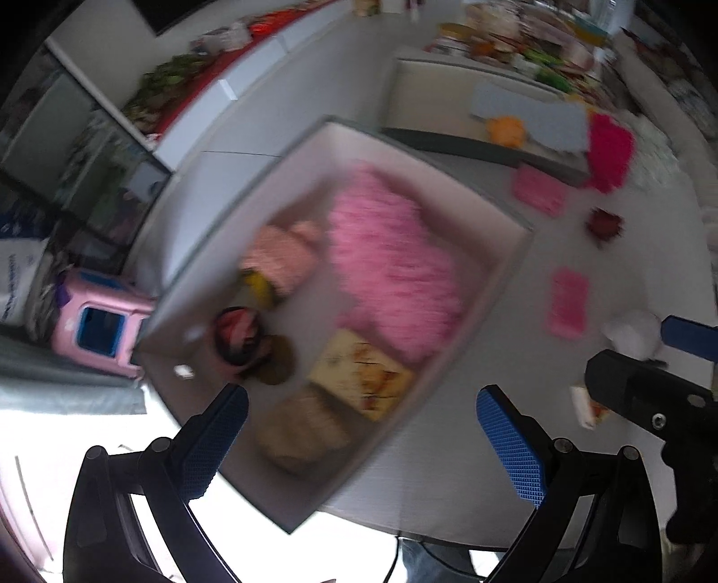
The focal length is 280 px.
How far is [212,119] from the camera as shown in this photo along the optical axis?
41.58 inches

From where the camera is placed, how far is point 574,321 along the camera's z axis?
0.214 metres

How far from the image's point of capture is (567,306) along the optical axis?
219 mm

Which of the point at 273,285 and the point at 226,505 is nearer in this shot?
the point at 273,285

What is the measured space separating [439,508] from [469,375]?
0.136 meters

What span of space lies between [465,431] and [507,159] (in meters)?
0.307

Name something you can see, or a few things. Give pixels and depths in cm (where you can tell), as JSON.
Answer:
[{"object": "printed cloth", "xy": [359, 374], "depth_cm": 22.3}, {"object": "white plush", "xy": [633, 334]}, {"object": "fluffy pink cloth", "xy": [390, 260], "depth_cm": 20.5}, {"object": "grey box", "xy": [465, 241], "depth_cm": 24.4}]

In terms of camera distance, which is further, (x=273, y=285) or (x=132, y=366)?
(x=132, y=366)

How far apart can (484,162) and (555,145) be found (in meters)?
0.122

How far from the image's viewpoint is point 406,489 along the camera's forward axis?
0.217 meters

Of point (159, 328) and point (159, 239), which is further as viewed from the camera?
point (159, 239)

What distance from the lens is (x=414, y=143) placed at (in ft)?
0.949

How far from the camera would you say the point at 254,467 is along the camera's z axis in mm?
183

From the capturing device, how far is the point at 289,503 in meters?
0.168

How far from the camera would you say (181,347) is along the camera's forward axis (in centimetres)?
23.7

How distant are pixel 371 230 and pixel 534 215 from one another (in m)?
0.204

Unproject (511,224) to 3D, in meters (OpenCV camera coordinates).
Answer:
(0.110, -0.060, 0.176)

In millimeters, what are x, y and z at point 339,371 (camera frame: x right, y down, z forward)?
(-19, 54, 226)
